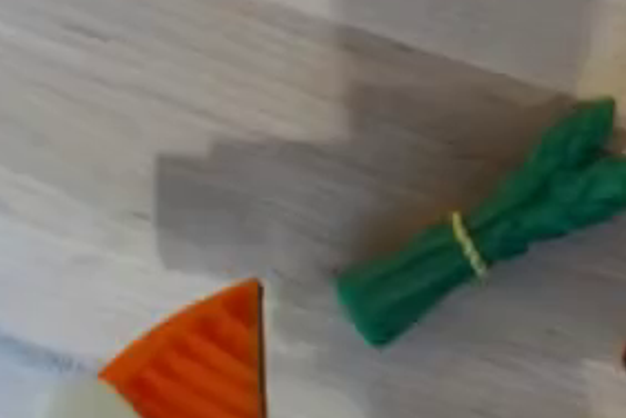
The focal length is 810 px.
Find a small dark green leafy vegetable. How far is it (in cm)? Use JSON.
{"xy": [498, 223], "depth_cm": 24.1}
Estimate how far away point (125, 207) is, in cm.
26.9
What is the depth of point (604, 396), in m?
0.279
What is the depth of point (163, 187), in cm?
26.4
